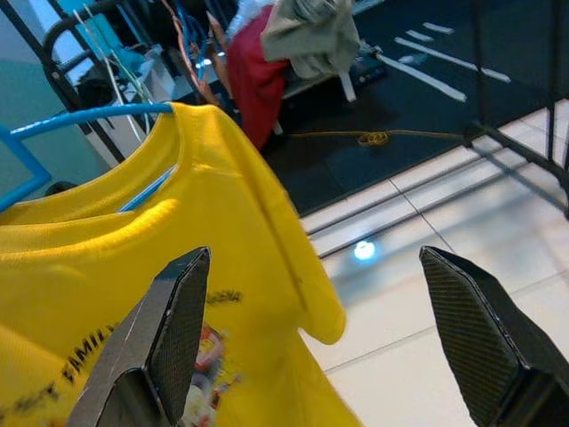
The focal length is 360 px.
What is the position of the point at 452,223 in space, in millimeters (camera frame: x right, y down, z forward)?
(447, 40, 973)

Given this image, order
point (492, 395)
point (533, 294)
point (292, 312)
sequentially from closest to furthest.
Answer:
point (492, 395), point (292, 312), point (533, 294)

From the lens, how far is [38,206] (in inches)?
10.16

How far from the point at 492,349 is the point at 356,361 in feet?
2.826

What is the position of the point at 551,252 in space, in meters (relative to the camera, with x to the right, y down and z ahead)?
(0.631, 0.103, 0.858)

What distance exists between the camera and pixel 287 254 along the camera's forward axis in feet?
1.210

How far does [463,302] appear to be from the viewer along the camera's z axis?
8.8 cm

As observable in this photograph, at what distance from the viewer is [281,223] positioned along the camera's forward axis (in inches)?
13.74

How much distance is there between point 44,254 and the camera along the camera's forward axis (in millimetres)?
244

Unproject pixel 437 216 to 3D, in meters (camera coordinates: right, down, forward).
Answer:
(0.424, 0.022, 1.010)

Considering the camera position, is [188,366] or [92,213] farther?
[92,213]

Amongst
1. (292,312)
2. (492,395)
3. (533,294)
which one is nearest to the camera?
(492,395)

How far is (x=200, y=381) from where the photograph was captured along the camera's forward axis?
1.216ft

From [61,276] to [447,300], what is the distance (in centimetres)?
25.7

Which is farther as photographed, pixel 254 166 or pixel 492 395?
pixel 254 166

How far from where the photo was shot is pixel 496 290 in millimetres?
85

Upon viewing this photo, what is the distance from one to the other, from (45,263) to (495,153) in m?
1.169

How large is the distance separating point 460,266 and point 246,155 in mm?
236

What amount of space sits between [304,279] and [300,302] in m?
0.037

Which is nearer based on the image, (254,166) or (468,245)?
(254,166)

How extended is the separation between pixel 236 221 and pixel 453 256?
23.6 centimetres

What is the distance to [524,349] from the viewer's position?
70mm

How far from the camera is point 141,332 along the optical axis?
75 mm
